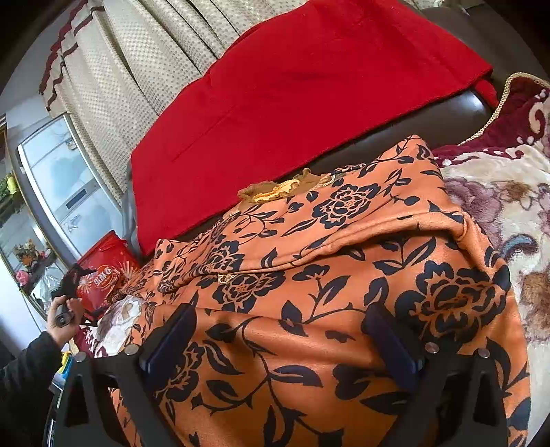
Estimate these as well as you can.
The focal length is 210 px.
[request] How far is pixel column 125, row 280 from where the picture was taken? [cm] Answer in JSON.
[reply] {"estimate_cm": 60.7}
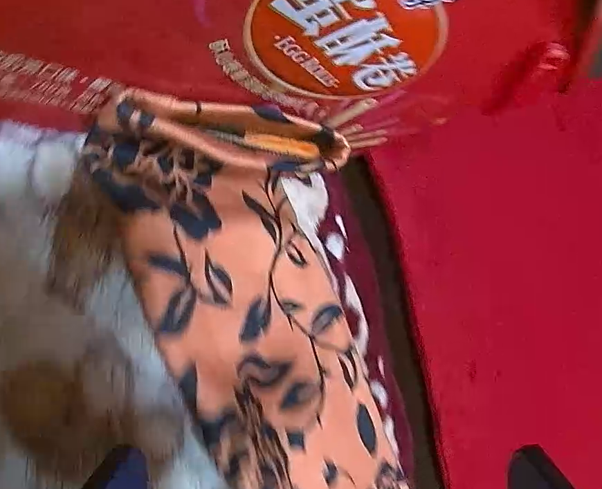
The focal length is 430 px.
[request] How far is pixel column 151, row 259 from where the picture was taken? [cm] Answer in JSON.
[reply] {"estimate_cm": 13.9}
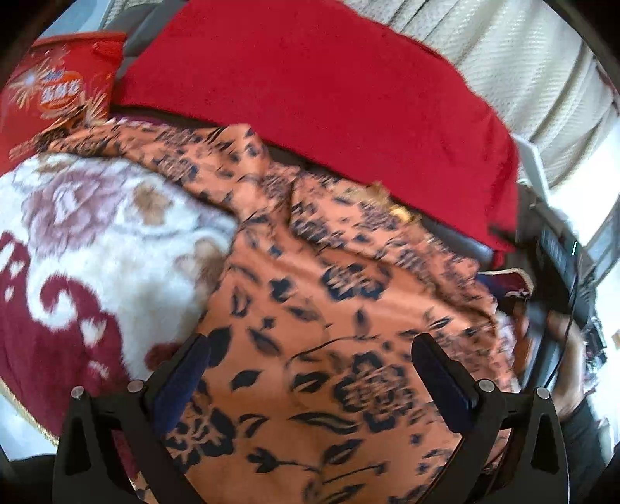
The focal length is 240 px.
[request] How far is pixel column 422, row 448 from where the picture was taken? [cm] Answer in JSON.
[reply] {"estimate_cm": 14.2}
